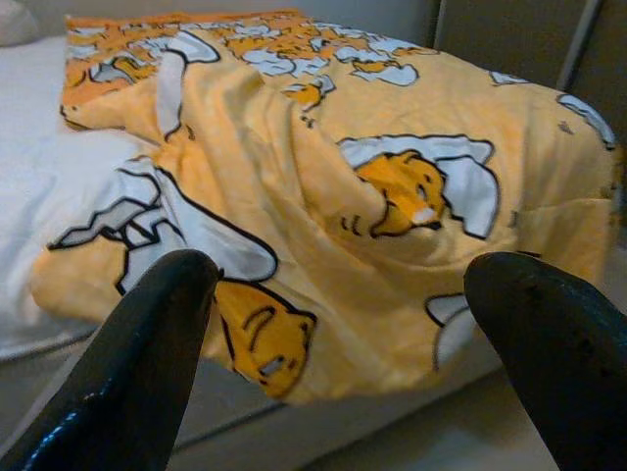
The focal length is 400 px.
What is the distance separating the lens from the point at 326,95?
24.62 inches

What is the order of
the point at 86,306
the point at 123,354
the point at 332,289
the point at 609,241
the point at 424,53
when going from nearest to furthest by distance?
the point at 123,354 < the point at 86,306 < the point at 332,289 < the point at 609,241 < the point at 424,53

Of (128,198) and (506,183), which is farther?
(506,183)

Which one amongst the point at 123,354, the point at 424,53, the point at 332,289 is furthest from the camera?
the point at 424,53

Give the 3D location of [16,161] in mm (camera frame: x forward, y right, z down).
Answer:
(506, -376, -91)

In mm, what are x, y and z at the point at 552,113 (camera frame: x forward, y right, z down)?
(594, 359, -179)

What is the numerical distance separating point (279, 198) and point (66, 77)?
25.54 inches

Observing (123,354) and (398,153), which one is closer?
(123,354)

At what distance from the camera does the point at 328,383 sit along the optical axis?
0.43m

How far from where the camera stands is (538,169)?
541 millimetres

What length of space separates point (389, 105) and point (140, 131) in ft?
1.17

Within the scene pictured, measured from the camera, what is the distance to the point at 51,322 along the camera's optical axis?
360 millimetres

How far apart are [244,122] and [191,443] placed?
40.0cm

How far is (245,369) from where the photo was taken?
1.306 ft

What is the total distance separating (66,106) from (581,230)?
2.755 feet

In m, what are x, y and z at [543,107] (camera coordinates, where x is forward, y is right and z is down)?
(0.604, 0.352, -0.192)

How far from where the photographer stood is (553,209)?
575mm

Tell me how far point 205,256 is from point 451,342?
477 mm

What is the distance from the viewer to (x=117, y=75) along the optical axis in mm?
756

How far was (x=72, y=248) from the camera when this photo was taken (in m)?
0.36

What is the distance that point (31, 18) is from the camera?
1.12 metres

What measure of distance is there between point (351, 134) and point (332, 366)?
28.5 centimetres

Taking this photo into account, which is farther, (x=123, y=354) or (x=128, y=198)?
(x=128, y=198)
